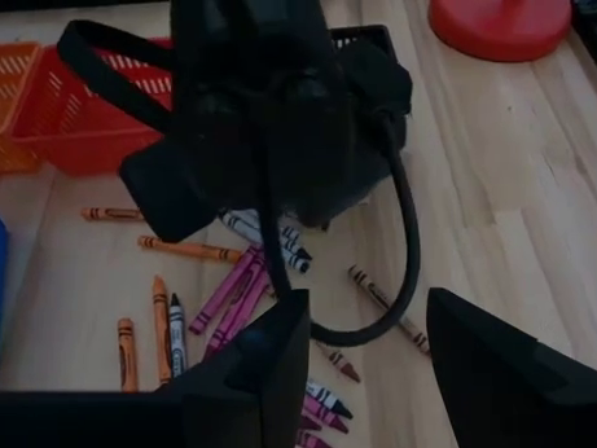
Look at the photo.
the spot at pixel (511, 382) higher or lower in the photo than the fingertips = lower
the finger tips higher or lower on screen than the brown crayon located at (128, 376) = higher
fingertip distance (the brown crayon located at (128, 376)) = 23.2 cm
